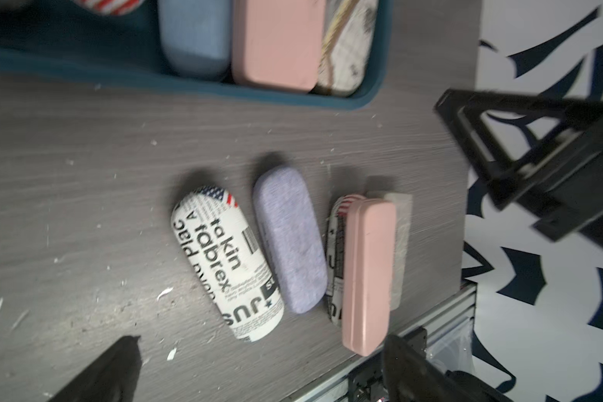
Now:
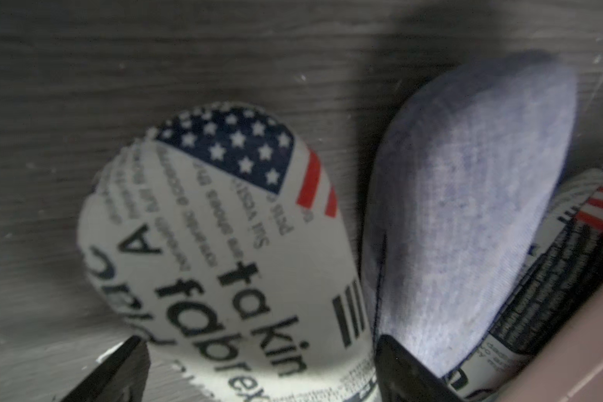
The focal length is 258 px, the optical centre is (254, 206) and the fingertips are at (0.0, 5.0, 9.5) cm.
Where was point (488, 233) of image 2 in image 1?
[287, 212]
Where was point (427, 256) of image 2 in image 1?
[271, 222]
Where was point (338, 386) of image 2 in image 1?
[254, 276]
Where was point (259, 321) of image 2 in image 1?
[222, 238]
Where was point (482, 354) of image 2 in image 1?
[335, 288]
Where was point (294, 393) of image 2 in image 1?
[239, 282]
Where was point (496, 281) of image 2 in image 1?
[303, 232]
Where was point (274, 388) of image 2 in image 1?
[231, 278]
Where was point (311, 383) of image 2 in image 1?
[244, 273]
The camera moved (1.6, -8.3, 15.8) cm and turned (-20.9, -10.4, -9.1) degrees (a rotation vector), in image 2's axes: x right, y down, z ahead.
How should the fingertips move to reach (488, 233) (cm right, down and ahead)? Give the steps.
In image 1: (287, 212)
Lens distortion: small
Corrected for the turn = (287, 212) rotated by (20.9, 10.4, 9.1) degrees = (347, 123)
Shift in x = 347 - 488 = -141 px
Pixels from centre = 347 - 254 = 93 px
Depth = (focal length · move right - pixels from centre · move ahead) / shift = (258 · 1.6 - 93 · 15.8) / (-141) = (412.8 - 1469.4) / (-141) = -1056.6 / (-141) = 7.5 cm
Right of the camera = (x - centre x) · depth / focal length = (488 - 254) · 7.5 / 258 = 6.8 cm
Down from the camera = (y - centre y) · depth / focal length = (233 - 206) · 7.5 / 258 = 0.8 cm
From the fingertips = (right, down, depth) - fingertips = (6.8, 0.8, 7.5) - (0.0, 5.0, 9.5) = (6.8, -4.2, -2.0) cm
Is that point where the fingertips would close? no
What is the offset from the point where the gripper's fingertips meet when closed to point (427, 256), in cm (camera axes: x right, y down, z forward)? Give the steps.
In image 1: (271, 222)
Lens distortion: small
Corrected for the turn = (271, 222) rotated by (20.9, 10.4, 9.1) degrees = (326, 131)
Shift in y = 131 - 256 = -125 px
Pixels from centre = 131 - 206 = -75 px
Depth = (focal length · move down - pixels from centre · move ahead) / shift = (258 · (-8.3) - (-75) · 15.8) / (-125) = (-2141.4 - (-1185)) / (-125) = -956.4 / (-125) = 7.7 cm
Right of the camera = (x - centre x) · depth / focal length = (427 - 254) · 7.7 / 258 = 5.2 cm
Down from the camera = (y - centre y) · depth / focal length = (256 - 206) · 7.7 / 258 = 1.5 cm
From the fingertips = (right, down, depth) - fingertips = (5.2, 1.5, 7.7) - (0.0, 5.0, 9.5) = (5.2, -3.5, -1.8) cm
Is that point where the fingertips would close? no
